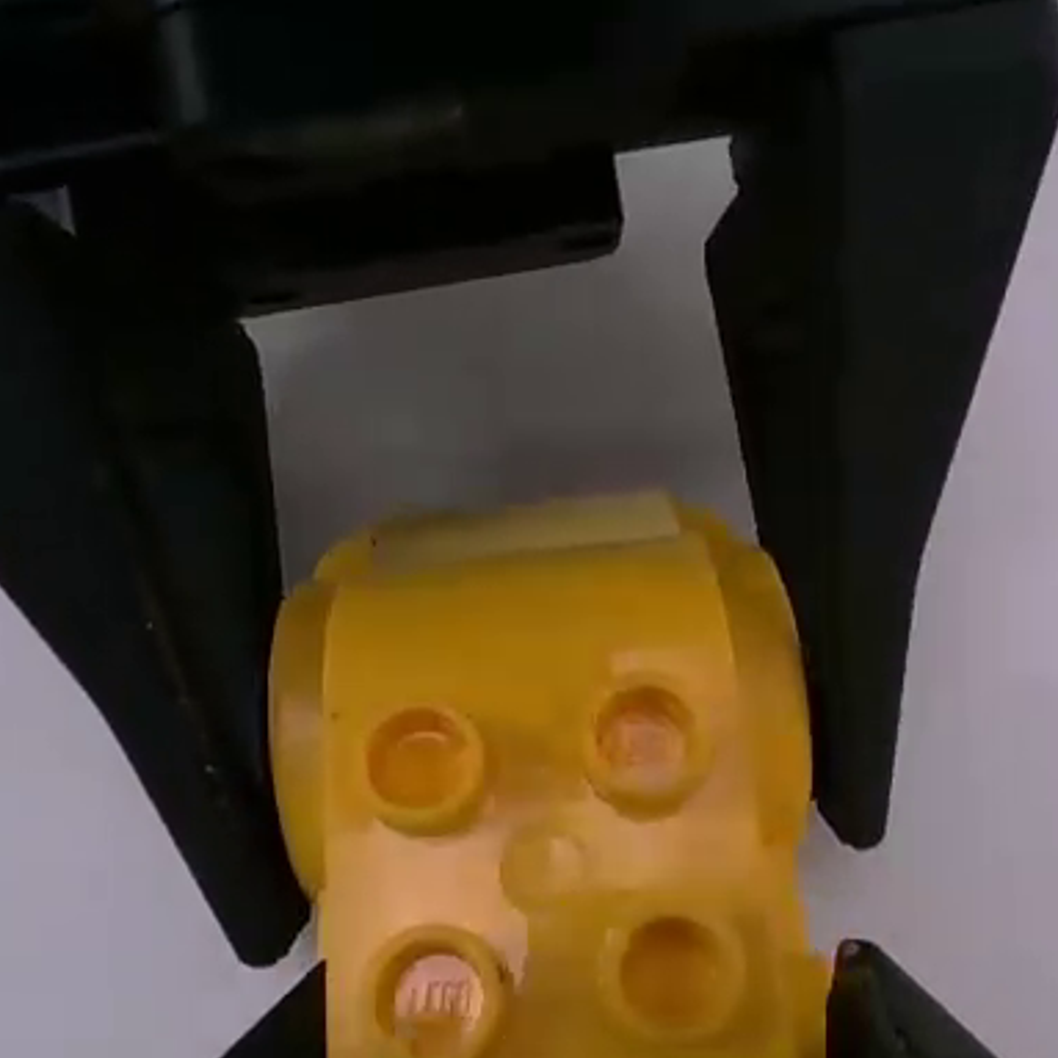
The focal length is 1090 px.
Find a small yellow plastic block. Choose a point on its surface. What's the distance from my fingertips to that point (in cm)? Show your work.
Where the fingertips would meet: at (605, 1006), depth ≈ 9.5 cm
Small yellow plastic block: at (542, 714), depth ≈ 8.5 cm
Forward = object depth - fingertip depth = 8.5 - 9.5 = -1.0 cm
Right of the fingertips ≈ -0.5 cm
Down from the fingertips ≈ -2.7 cm
Straight-line distance = sqrt(forward^2 + right^2 + down^2) = sqrt((-1.0)^2 + (-0.5)^2 + (-2.7)^2) = 2.9 cm
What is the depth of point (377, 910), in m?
0.081
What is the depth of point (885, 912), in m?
0.133
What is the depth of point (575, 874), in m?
0.081
